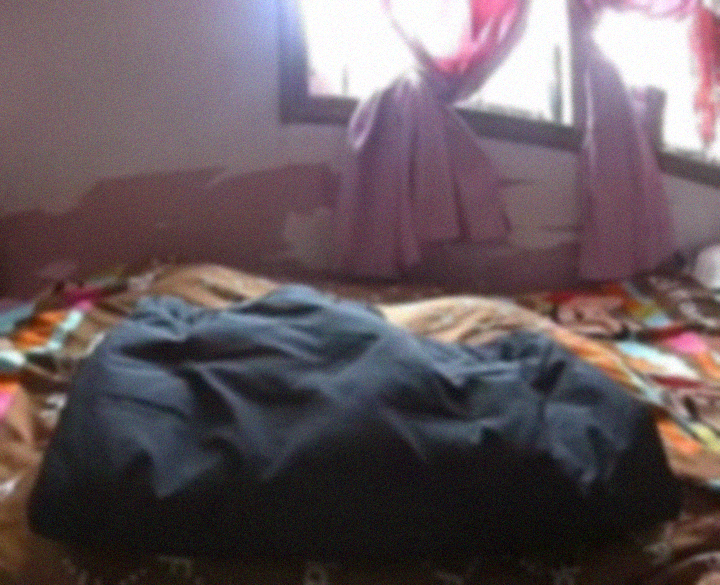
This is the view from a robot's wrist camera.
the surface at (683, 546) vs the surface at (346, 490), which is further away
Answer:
the surface at (683, 546)
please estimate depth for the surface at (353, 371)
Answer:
45cm
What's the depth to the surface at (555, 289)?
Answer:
171cm
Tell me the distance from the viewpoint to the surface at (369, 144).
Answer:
155cm
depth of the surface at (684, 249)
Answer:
176cm
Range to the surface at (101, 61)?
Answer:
149cm
